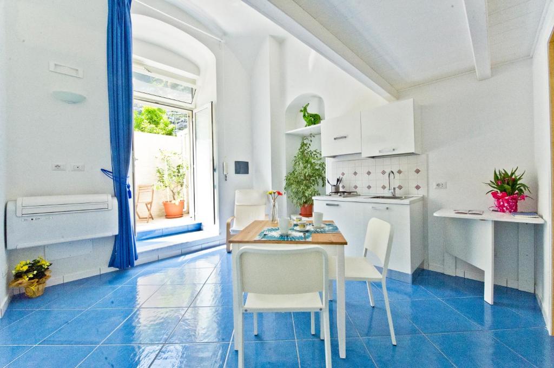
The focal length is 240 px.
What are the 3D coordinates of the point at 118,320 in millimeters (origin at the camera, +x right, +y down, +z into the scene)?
(-1253, 1084, 1913)

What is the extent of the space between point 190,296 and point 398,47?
9.74 ft

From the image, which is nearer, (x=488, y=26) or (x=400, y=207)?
(x=488, y=26)

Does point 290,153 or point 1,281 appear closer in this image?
point 1,281

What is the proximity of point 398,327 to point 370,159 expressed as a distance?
6.94 feet

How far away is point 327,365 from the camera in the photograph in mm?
1255

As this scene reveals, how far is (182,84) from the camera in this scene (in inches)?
175

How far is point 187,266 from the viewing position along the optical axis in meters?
3.14

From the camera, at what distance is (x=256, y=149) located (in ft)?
15.1

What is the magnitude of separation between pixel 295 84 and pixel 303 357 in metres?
3.95

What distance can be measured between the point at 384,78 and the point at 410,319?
2469 millimetres

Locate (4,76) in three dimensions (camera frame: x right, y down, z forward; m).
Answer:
(-2.61, -1.03, 2.31)

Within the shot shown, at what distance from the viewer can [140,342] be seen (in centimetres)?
165

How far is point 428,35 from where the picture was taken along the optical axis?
6.39 ft

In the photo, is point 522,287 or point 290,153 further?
point 290,153

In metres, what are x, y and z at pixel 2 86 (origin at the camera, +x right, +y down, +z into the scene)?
(-2.57, -0.92, 2.26)

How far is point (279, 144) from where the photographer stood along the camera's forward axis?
445cm

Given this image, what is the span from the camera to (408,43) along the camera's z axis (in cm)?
205

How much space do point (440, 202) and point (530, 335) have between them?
1429 mm

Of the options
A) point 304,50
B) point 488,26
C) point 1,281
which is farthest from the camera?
point 304,50

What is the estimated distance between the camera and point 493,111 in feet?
8.19

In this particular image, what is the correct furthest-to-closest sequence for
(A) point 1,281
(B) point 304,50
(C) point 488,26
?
(B) point 304,50 → (A) point 1,281 → (C) point 488,26

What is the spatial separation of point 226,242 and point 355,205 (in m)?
2.25
